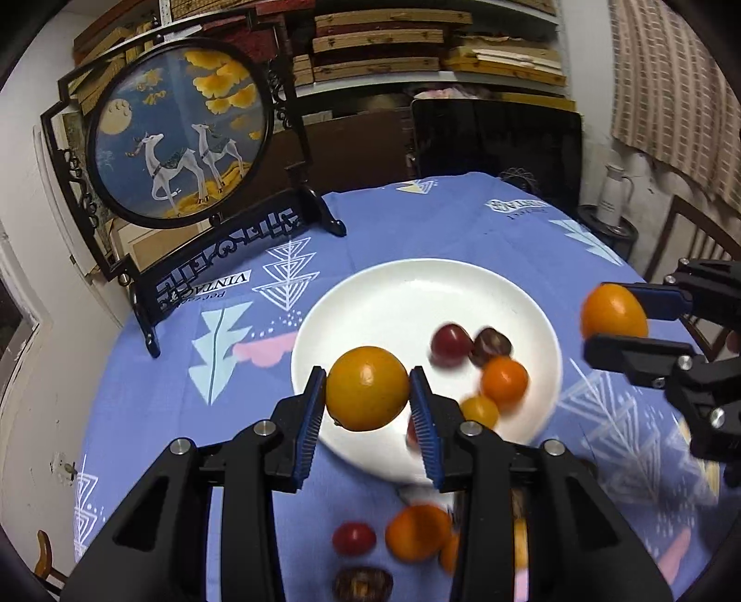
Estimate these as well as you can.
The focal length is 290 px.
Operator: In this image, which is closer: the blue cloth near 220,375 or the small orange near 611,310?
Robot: The small orange is in front.
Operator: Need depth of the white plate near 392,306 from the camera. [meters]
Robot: It's roughly 0.329m from the lens.
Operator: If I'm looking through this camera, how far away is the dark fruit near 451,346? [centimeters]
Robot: Approximately 24.1cm.
